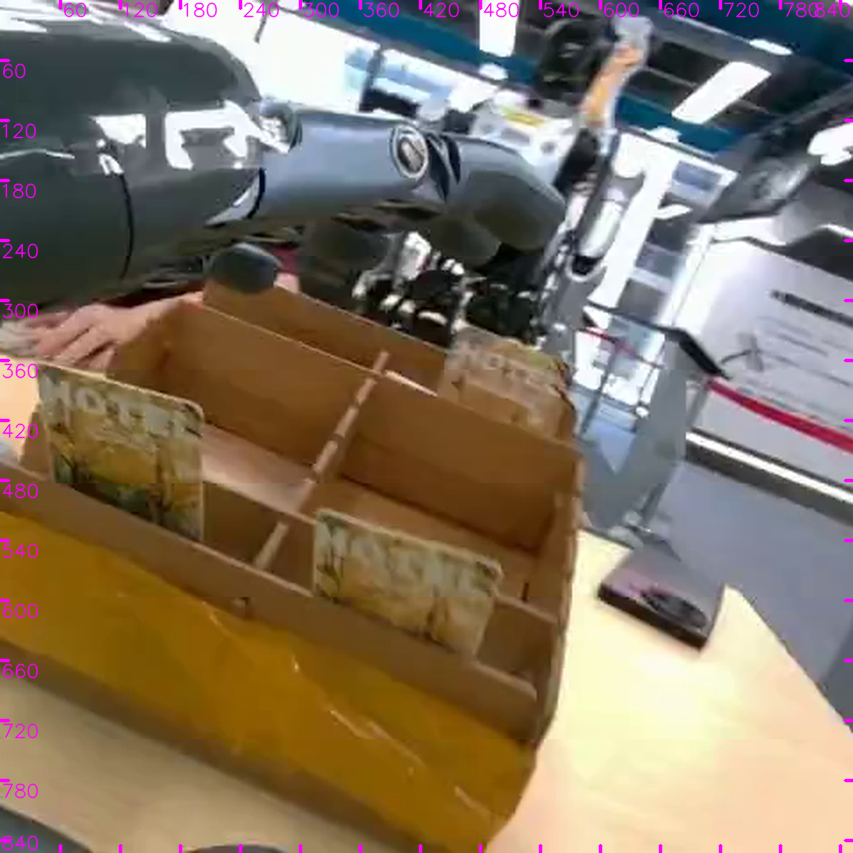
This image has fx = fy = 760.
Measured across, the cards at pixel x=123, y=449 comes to five centimetres.
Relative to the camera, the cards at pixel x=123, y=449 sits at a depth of twenty-three centimetres.
